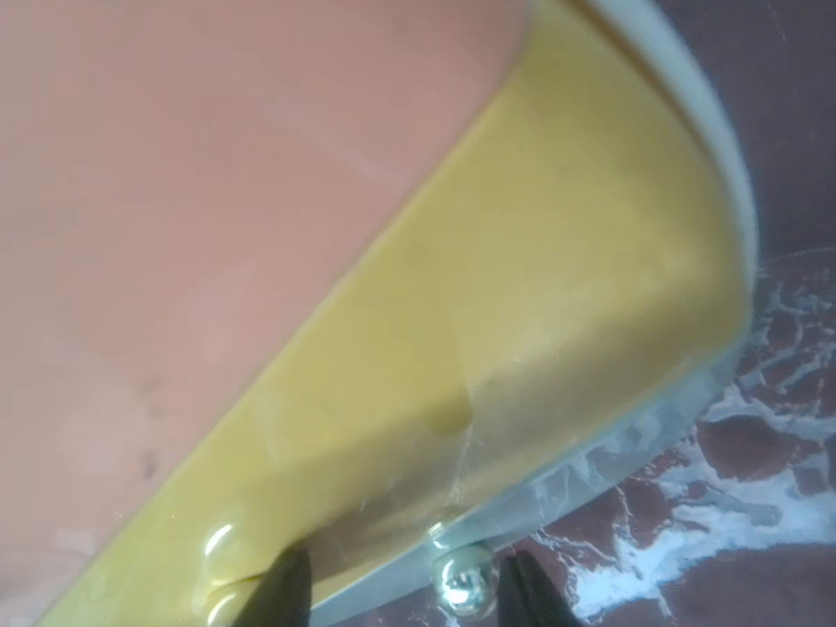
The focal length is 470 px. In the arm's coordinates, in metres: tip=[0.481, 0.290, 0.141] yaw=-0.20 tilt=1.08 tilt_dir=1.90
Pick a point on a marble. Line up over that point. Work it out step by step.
Marble: at (825, 569)
Where the gripper would land: (623, 551)
Gap right in the image: about 0.059 m
Gap up in the image: about -0.002 m
Image right, in the arm's axes = (cos(yaw), sin(yaw)) = (cos(-0.20), sin(-0.20)) = (0.980, -0.199)
Image up, in the arm's axes = (-sin(yaw), cos(yaw)) = (0.199, 0.980)
Move = gap right * image right + gap up * image up = 0.059 * (0.980, -0.199) + (-0.002) * (0.199, 0.980) = (0.057, -0.014) m
Goal = tip + move = (0.481, 0.290) + (0.057, -0.014) = (0.538, 0.276) m
Distance to move = sqrt(0.057^2 + (-0.014)^2) = 0.059 m
Lined up already (within 0.02 m)? 0.059 >= 0.02, so no
